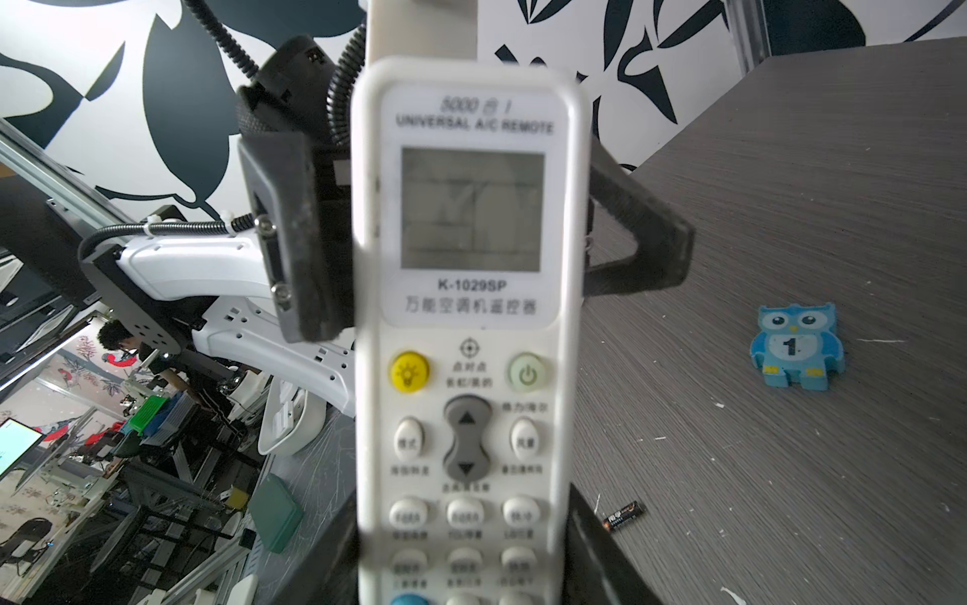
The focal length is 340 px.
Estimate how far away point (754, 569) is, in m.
0.230
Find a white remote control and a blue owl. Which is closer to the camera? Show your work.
White remote control: at (471, 137), depth ≈ 6.7 cm
Blue owl: at (797, 347), depth ≈ 27.6 cm
Depths: 6.7 < 27.6
Closer: white remote control
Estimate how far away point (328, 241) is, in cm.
6.8
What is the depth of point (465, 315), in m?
0.071
